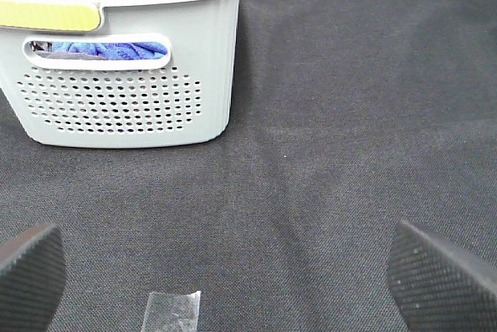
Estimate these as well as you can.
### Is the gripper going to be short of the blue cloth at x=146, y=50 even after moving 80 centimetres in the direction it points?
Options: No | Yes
No

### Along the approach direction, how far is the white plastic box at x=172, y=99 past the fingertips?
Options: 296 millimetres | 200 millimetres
296 millimetres

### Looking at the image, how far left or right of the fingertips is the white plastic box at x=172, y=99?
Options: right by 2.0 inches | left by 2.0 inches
left by 2.0 inches

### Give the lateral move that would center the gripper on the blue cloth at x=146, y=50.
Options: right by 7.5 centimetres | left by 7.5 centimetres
left by 7.5 centimetres

